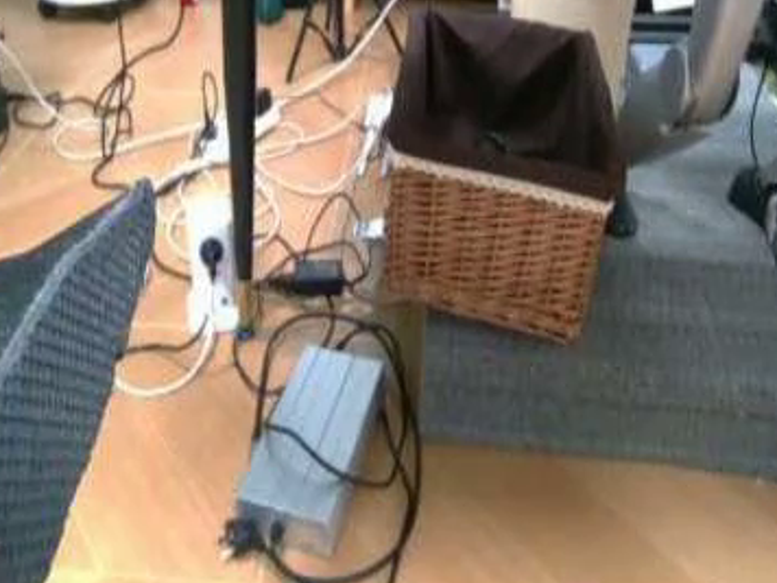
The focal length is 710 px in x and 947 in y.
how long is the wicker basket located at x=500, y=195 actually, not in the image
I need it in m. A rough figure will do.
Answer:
0.29 m
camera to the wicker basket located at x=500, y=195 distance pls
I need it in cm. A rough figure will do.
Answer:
96 cm
